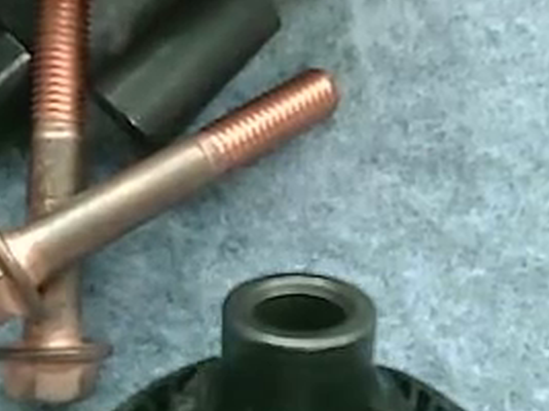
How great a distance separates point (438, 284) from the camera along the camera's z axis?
0.555 ft

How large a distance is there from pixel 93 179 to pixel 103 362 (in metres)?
0.034

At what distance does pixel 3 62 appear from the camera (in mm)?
170

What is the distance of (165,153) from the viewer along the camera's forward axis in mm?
163

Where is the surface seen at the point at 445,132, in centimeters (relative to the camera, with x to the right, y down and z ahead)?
(3.3, -1.4, 17.5)

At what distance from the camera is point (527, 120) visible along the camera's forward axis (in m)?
0.175

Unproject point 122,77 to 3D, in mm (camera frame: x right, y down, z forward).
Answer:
(-27, -23, 167)

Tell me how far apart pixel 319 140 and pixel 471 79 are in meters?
0.032

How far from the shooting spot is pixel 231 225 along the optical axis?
0.175 meters

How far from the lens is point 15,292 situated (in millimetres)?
147

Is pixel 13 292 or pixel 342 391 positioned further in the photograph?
pixel 13 292

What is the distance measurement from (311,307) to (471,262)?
0.065 meters

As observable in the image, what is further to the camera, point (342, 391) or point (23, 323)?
point (23, 323)

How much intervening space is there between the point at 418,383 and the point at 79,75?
85 millimetres

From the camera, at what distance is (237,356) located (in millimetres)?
106

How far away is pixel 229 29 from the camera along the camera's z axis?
17.0 centimetres

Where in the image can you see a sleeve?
[299,335]
